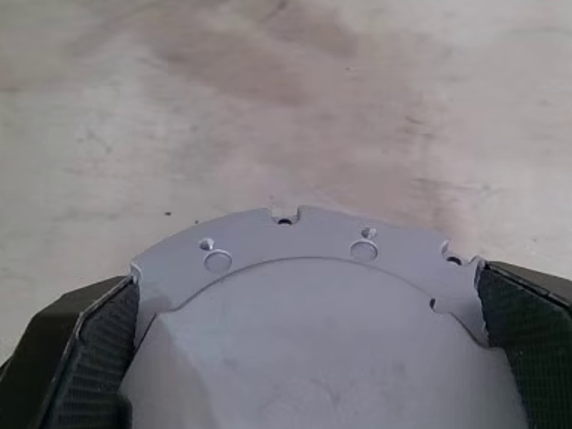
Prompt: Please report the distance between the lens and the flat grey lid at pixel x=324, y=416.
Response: 8.3 centimeters

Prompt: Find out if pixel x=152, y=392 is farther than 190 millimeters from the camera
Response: No

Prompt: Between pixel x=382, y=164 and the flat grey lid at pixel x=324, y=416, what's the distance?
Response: 8.0 centimeters

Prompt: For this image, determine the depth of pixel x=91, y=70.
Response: 17.6 centimeters

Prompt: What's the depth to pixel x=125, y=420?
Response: 8.2 centimeters

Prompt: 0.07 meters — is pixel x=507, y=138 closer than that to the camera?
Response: No

